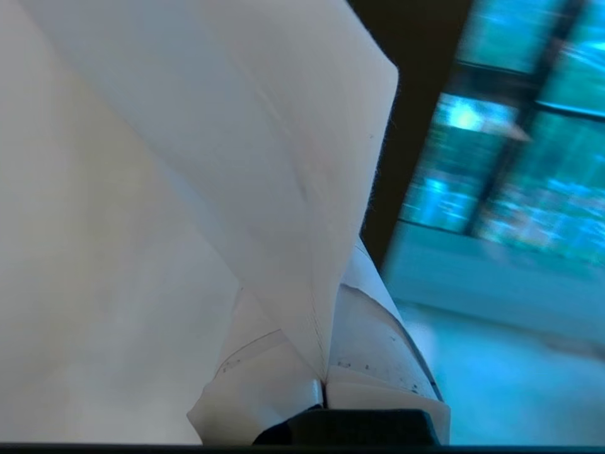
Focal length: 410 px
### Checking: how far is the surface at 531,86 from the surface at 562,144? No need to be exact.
around 0.3 m

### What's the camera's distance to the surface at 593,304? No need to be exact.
around 2.2 m

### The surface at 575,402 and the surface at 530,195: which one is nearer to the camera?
the surface at 575,402

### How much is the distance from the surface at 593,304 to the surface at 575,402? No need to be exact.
around 0.6 m

